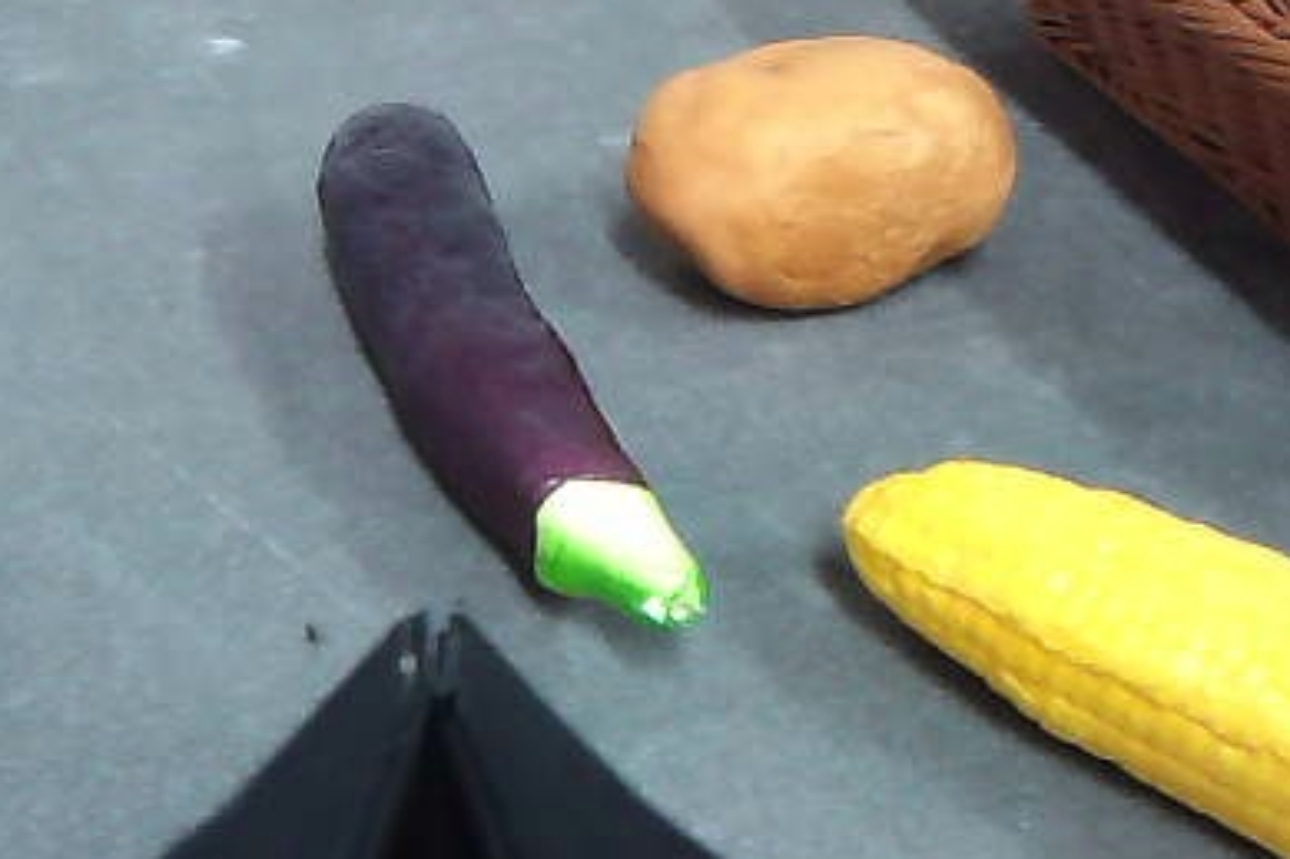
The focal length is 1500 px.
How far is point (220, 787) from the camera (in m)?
0.25
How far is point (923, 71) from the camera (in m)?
0.34
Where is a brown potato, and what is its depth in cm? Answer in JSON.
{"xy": [817, 167], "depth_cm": 33.2}
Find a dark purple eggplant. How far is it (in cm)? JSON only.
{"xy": [479, 373], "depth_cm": 28.8}
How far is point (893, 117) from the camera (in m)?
0.34
